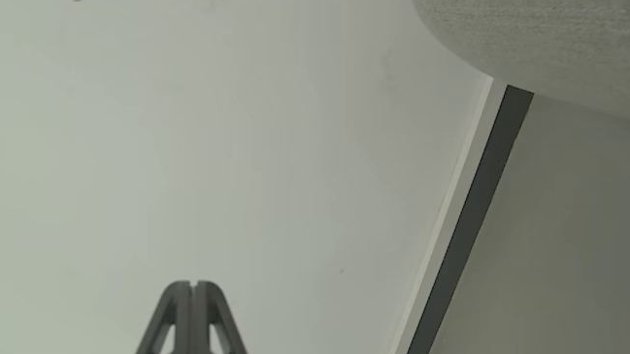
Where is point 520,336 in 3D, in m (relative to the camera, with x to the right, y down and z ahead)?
(0.271, 0.213, 0.679)

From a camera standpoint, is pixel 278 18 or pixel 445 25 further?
pixel 278 18

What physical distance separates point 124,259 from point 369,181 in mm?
365

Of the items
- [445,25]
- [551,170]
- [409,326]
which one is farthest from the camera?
[409,326]

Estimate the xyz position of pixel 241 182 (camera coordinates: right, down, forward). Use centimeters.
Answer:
(-10.0, 0.6, 65.6)

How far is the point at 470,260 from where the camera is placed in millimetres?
795

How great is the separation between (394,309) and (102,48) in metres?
0.586

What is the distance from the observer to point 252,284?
0.714m

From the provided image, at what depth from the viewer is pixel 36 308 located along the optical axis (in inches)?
24.58

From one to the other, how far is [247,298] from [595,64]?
56.3 cm

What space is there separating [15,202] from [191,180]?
24.1 centimetres

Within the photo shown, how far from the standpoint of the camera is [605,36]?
0.778 feet

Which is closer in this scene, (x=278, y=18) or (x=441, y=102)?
(x=278, y=18)

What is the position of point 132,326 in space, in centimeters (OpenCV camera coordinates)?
(-27.9, 22.8, 67.9)

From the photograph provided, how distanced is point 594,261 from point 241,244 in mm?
424

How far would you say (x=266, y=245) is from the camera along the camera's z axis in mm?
698

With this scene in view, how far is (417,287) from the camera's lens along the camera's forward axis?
31.07 inches

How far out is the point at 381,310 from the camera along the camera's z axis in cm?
79.5

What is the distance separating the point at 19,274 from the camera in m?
0.601

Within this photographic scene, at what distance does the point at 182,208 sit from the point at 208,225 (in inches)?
1.82

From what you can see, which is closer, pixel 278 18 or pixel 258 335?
pixel 278 18

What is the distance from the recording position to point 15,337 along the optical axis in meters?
0.628

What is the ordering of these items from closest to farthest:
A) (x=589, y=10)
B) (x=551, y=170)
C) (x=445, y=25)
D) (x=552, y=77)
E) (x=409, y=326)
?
(x=589, y=10) < (x=552, y=77) < (x=445, y=25) < (x=551, y=170) < (x=409, y=326)
